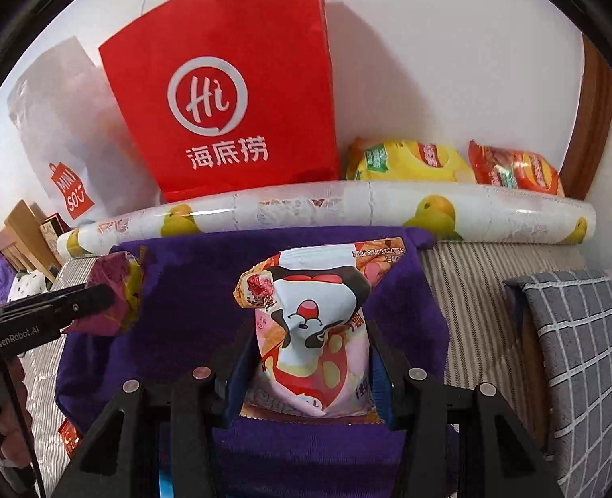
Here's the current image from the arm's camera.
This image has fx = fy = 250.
Question: Of the two, the spot at pixel (261, 422) and the spot at pixel (133, 346), which is closest to the camera? Format: JSON
Answer: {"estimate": "spot at pixel (261, 422)"}

Question: What's the distance from my viewpoint to the spot at pixel (127, 188)? Measure in cm. Format: JSON
Answer: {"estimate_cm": 26.3}

Question: Please verify whether the lens is less than 5 cm from the spot at pixel (247, 389). Format: JSON
Answer: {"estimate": false}

Question: does the camera sit more than 20 cm from the spot at pixel (353, 453)
Format: JSON
Answer: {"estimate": false}

Question: please estimate depth for the spot at pixel (127, 219)
Measure in cm. Format: JSON
Answer: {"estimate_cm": 24.0}

Question: How far does the camera sit from the spot at pixel (392, 184)? Measure in cm. Format: JSON
Answer: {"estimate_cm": 20.6}

